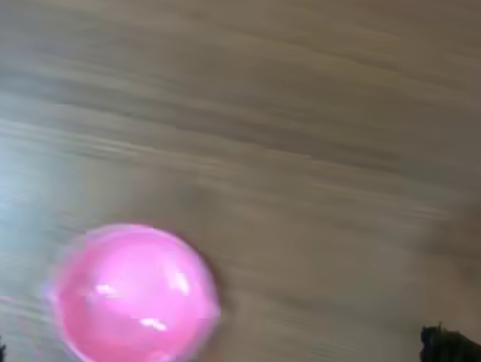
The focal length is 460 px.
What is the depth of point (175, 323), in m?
0.232
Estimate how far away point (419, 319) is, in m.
0.277
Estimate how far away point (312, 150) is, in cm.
28.1
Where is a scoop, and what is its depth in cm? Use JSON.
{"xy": [134, 295], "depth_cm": 23.8}
